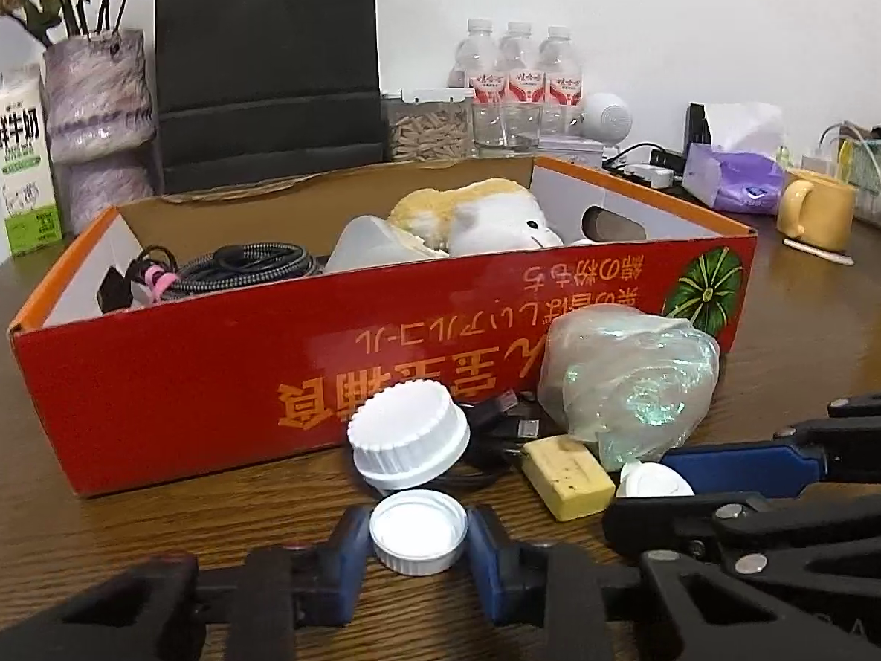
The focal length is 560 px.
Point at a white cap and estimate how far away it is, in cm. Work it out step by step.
Position in the image: (418, 531)
Opposite edges: (418, 490), (418, 576)
Apparent size = 576 − 490 = 86 px
Physical size ≈ 2.7 cm
Depth = focal length × physical size / apparent size = 560 × 2.7 / 86 = 17.6 cm
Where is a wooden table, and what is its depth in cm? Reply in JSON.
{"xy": [17, 483], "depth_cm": 19.6}
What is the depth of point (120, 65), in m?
0.484
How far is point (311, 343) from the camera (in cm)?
18.7
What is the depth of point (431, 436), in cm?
18.1
